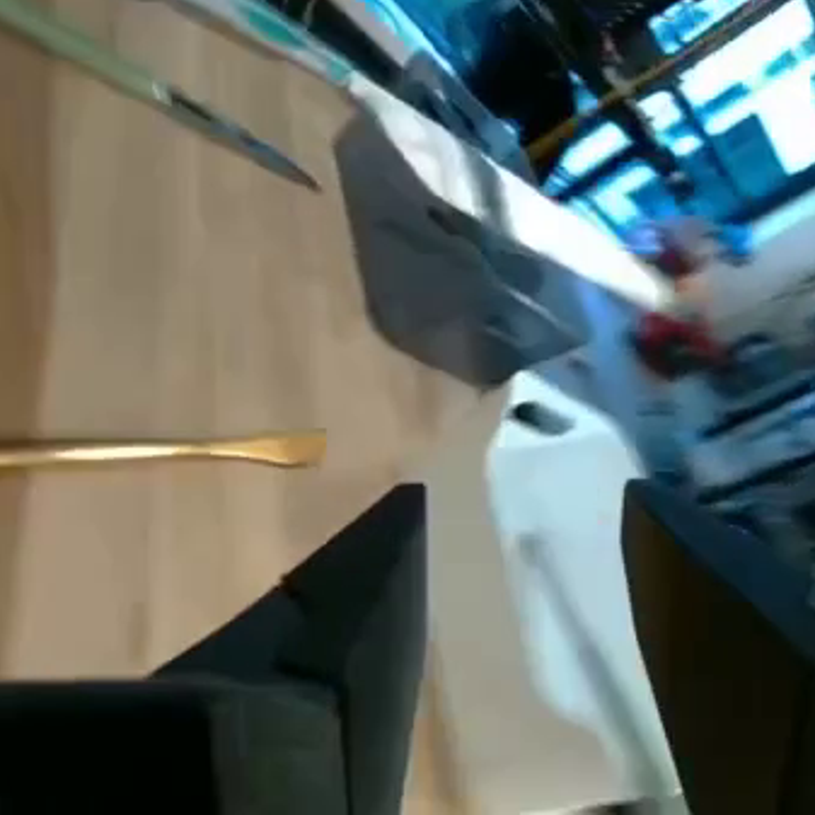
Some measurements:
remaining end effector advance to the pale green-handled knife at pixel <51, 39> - 27.7 cm
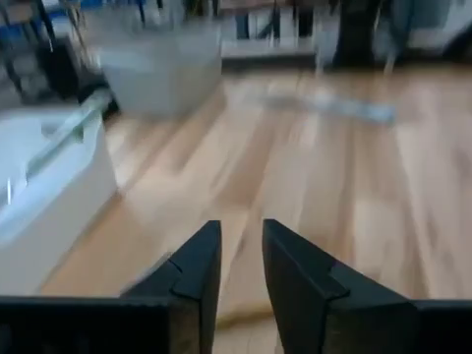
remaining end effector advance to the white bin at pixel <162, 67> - 37.3 cm
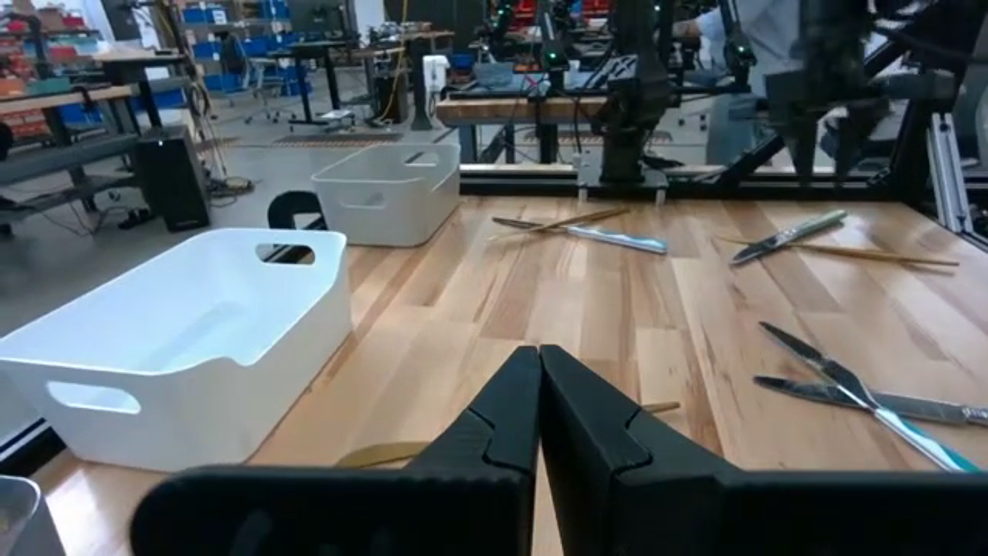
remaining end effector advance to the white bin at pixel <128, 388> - 12.7 cm
